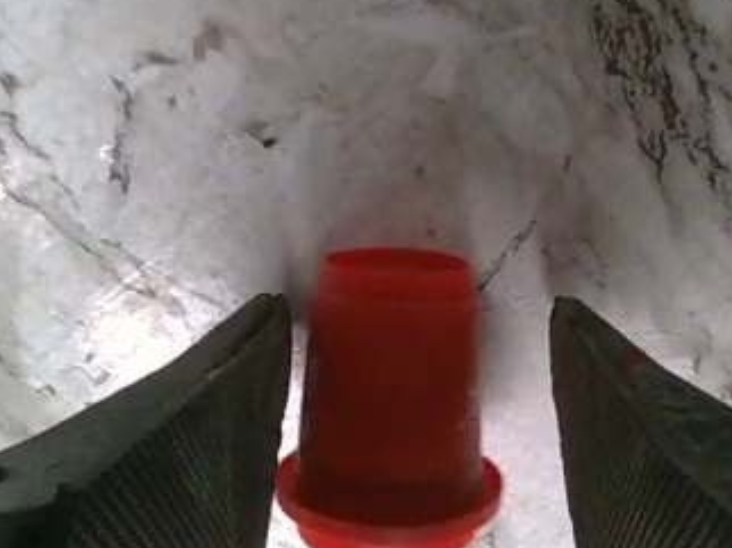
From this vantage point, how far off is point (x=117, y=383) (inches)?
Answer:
6.4
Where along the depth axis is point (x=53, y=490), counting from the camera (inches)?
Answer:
3.0
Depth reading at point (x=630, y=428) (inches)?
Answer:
3.6
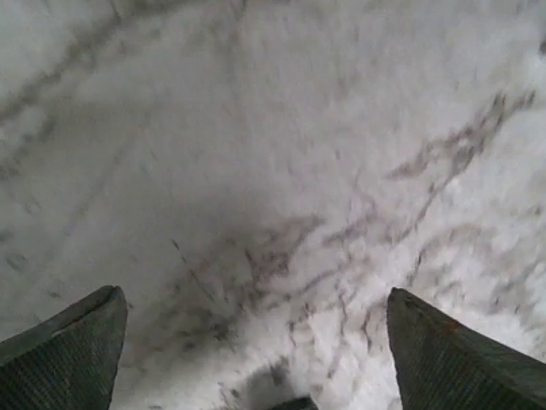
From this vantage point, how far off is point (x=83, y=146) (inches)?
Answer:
8.5
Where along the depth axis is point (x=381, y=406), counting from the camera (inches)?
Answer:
8.8
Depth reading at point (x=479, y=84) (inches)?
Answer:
10.9
